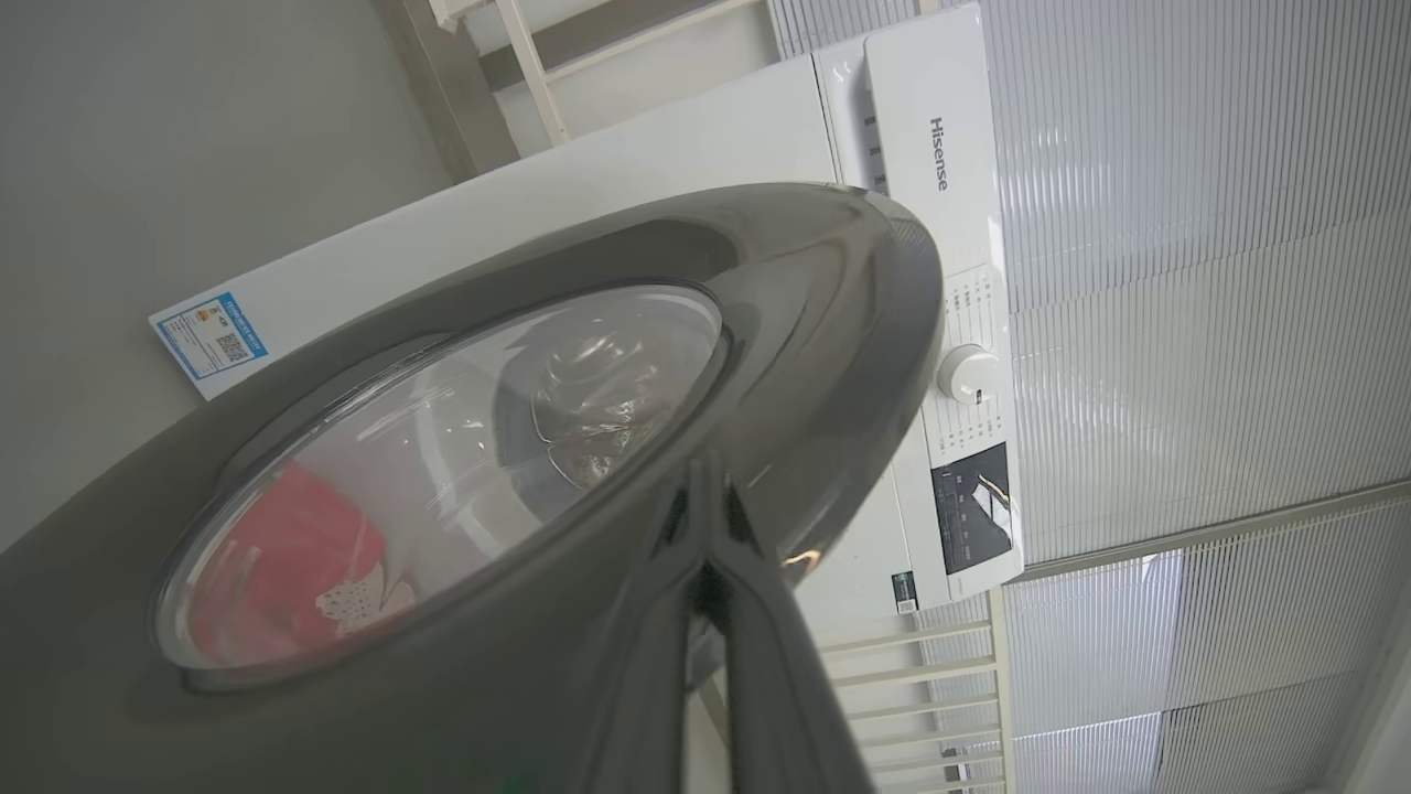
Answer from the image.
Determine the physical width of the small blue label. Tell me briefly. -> Around 2.6 in, I'd say.
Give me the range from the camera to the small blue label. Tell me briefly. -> Looks like 20.1 in.
